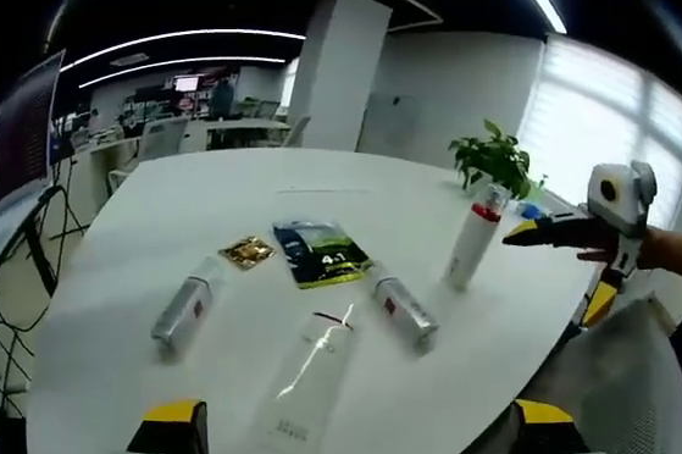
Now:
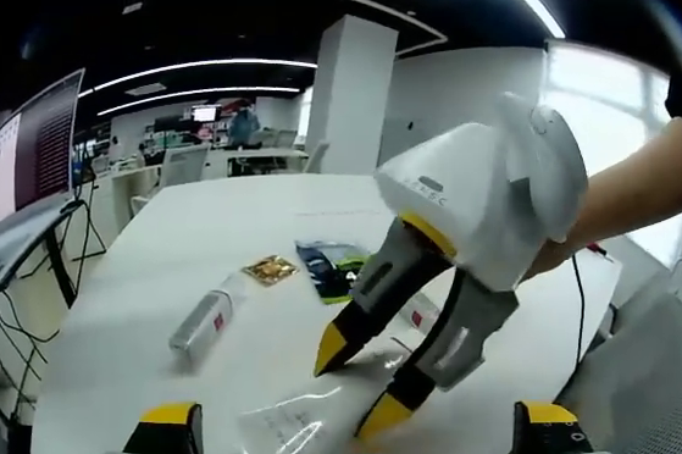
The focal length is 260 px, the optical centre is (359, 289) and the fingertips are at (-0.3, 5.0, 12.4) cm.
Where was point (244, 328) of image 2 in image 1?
[224, 314]
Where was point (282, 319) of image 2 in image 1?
[260, 304]
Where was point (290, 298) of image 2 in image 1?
[268, 282]
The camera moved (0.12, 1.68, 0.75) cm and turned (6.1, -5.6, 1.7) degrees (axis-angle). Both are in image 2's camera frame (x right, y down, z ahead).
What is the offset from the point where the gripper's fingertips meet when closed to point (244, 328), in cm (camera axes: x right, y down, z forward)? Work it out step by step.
Match in image 1: (224, 314)
Lens distortion: noticeable, but triangulation still works here
With the camera's turn undone = (224, 314) rotated by (-6.1, 5.6, -1.7) degrees = (254, 344)
Shift in y = 344 - 328 = 16 px
Pixels from centre = 344 - 289 = 55 px
Depth = (focal length * move down - pixels from centre * move ahead) / shift = (260 * 1.68 - 55 * 0.75) / 16 = (436.8 - 41.25) / 16 = 395.55 / 16 = 24.7 cm
Right of the camera ≈ -11.9 cm
Down from the camera ≈ 4.0 cm
From the fingertips = (right, down, depth) - fingertips = (-11.9, 4.0, 24.7) - (-0.3, 5.0, 12.4) = (-11.6, -1.0, 12.3) cm
If I closed now, would that point be between the fingertips? no
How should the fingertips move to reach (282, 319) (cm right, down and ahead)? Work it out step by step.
Match in image 1: (260, 304)
Lens distortion: small
With the camera's turn undone = (260, 304) rotated by (-6.1, 5.6, -1.7) degrees = (288, 334)
Shift in y = 334 - 319 = 15 px
Pixels from centre = 334 - 289 = 45 px
Depth = (focal length * move down - pixels from centre * move ahead) / shift = (260 * 1.68 - 45 * 0.75) / 15 = (436.8 - 33.75) / 15 = 403.05 / 15 = 26.9 cm
Right of the camera ≈ -8.3 cm
Down from the camera ≈ 3.1 cm
From the fingertips = (right, down, depth) - fingertips = (-8.3, 3.1, 26.9) - (-0.3, 5.0, 12.4) = (-8.0, -1.9, 14.5) cm
If I closed now, would that point be between the fingertips? no
